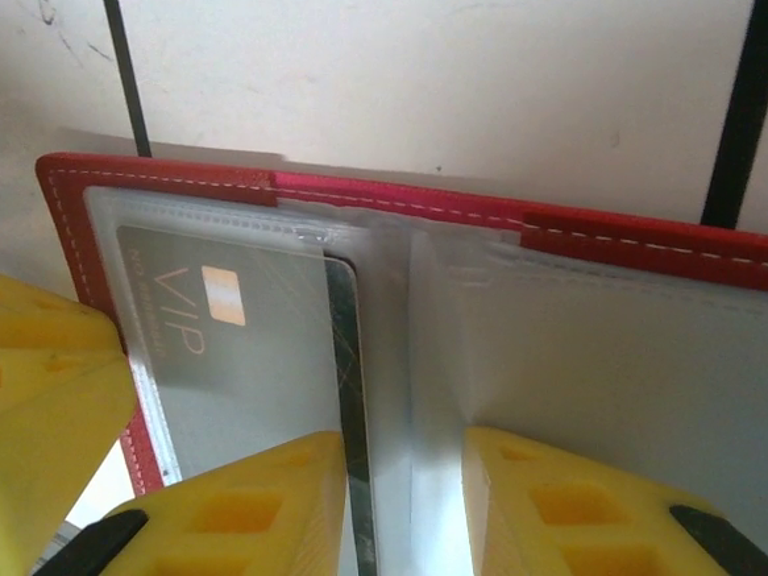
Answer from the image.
To push the VIP card seen at column 221, row 339 off the farther of the photo's left and right edges, which side of it do I poke, left or right?
A) right B) left
-> B
Relative to the VIP card seen at column 221, row 339, is steering to the left a move away from or toward it?
A) away from B) toward
-> B
